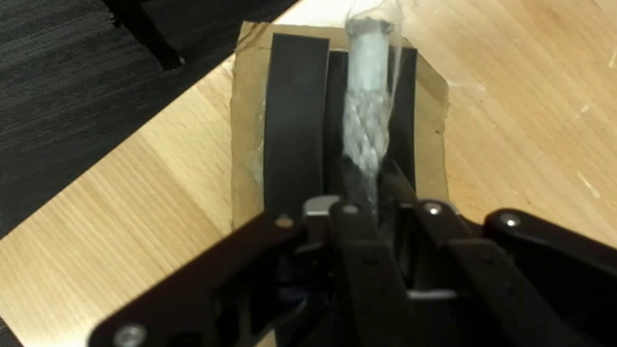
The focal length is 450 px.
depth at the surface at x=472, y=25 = 29.7cm
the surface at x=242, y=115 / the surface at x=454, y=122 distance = 13.7cm
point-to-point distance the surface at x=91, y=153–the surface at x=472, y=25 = 110.6cm
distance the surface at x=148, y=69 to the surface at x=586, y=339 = 126.9cm
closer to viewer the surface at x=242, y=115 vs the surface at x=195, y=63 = the surface at x=242, y=115
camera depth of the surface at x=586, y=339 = 8.0cm
